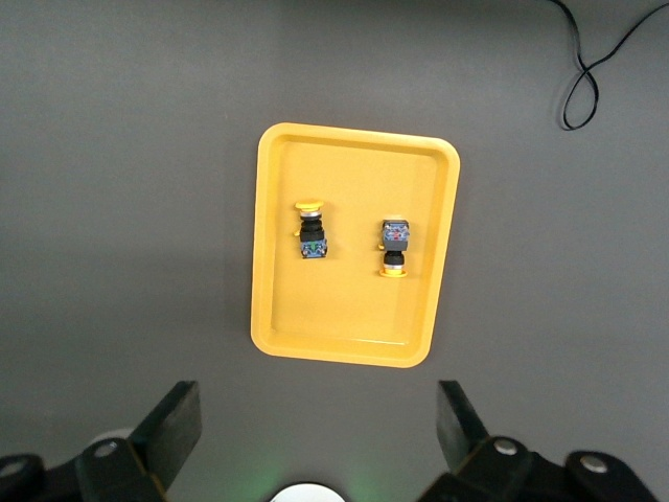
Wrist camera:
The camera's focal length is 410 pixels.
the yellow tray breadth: 26 centimeters
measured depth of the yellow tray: 61 centimeters
